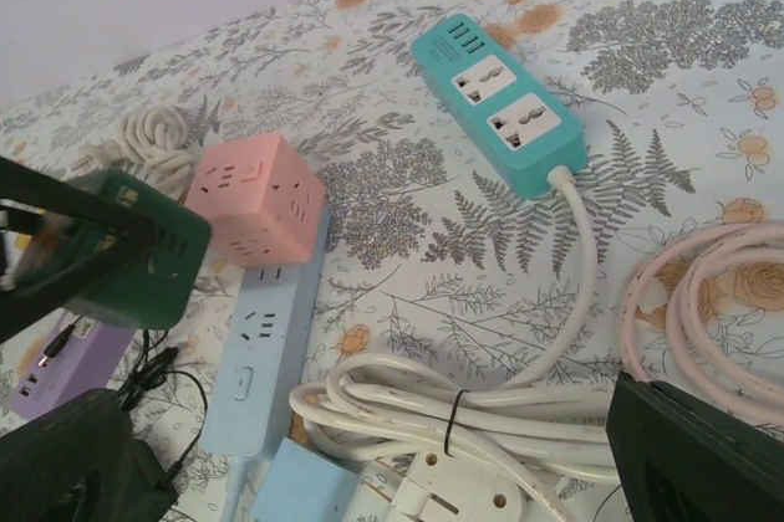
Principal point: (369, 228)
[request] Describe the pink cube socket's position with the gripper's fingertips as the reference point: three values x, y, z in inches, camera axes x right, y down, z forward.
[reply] (-2.6, -2.1, 8.1)
